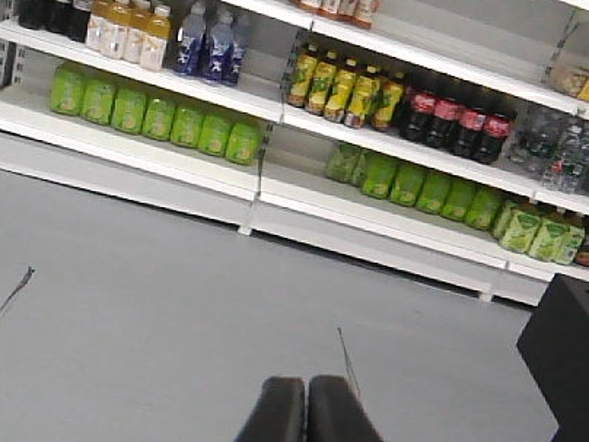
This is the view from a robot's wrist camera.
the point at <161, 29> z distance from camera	235 centimetres
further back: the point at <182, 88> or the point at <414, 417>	the point at <182, 88>
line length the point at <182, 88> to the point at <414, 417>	127 centimetres
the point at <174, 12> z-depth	253 centimetres
